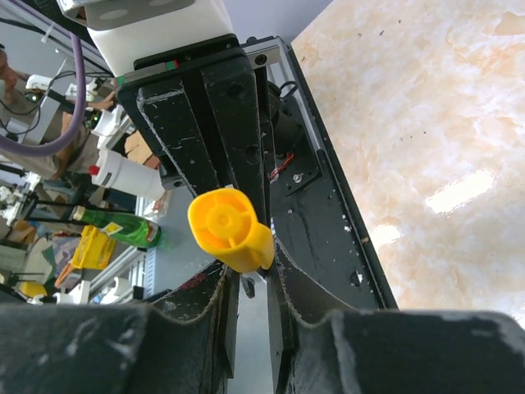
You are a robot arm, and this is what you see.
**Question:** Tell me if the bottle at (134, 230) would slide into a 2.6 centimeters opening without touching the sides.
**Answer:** no

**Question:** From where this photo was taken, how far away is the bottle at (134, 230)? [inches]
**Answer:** ~28.4 inches

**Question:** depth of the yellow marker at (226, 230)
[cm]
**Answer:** ~9.4 centimeters

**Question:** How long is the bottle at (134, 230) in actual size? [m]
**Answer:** ~0.187 meters

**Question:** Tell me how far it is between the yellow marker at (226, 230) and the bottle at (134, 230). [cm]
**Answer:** ~68.9 centimeters

